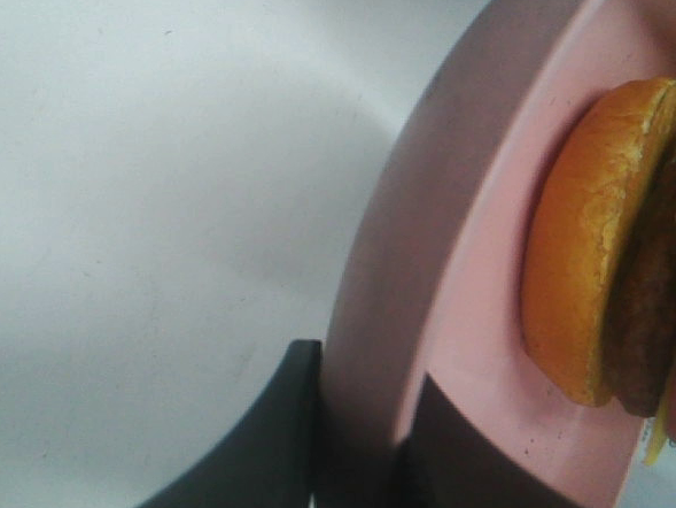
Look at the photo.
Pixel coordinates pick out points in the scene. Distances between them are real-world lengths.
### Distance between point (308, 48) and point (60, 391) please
A string stretched from point (308, 48) to point (60, 391) would measure 18.7 cm.

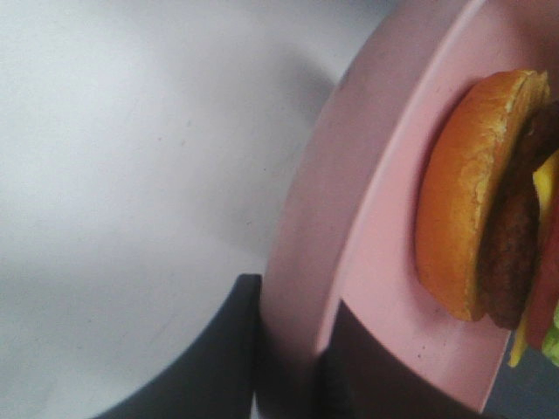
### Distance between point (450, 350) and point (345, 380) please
A string stretched from point (450, 350) to point (345, 380) would measure 12.5 cm.

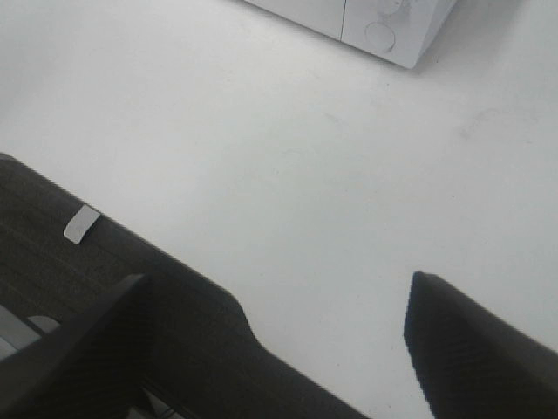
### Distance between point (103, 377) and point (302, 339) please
A string stretched from point (103, 377) to point (302, 339) would measure 32.5 cm.

